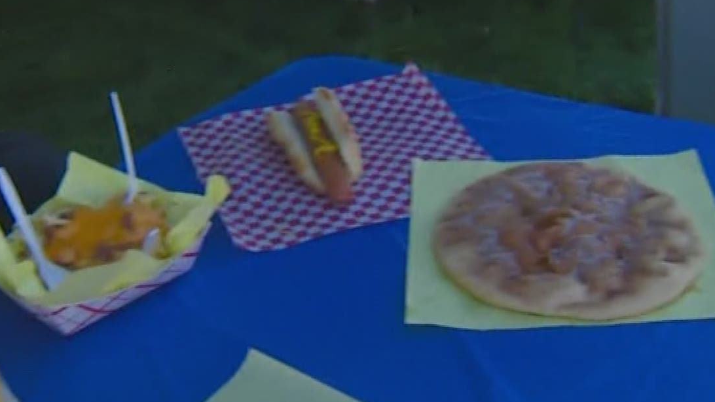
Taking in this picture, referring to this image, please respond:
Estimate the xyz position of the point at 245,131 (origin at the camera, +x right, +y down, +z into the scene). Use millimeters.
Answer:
(-159, -99, 1653)

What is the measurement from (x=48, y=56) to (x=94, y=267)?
2.78 m

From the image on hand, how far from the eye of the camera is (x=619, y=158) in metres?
1.46

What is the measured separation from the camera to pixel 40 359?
4.08 ft

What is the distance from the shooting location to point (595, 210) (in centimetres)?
134

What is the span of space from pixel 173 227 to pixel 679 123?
683 mm

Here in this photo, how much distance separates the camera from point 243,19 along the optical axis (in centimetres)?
396

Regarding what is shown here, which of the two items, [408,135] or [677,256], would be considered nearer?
[677,256]

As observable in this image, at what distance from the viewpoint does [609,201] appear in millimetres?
1353

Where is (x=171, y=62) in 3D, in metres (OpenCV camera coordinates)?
(-0.60, -0.44, 3.77)

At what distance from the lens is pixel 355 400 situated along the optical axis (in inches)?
44.6

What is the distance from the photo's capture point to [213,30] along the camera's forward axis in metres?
3.92

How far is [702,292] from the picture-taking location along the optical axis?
1.21 meters

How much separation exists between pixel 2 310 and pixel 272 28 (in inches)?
104

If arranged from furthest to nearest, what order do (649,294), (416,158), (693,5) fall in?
(693,5)
(416,158)
(649,294)

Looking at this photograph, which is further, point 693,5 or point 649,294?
point 693,5

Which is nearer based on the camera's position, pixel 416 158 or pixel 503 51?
pixel 416 158

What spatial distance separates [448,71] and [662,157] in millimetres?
2066

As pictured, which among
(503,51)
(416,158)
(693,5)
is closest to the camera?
(416,158)

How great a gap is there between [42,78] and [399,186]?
256cm

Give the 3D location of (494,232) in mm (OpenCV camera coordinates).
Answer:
(158, 36, 1326)

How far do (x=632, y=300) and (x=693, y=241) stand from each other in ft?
0.44

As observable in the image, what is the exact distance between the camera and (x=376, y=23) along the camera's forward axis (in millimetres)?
3783
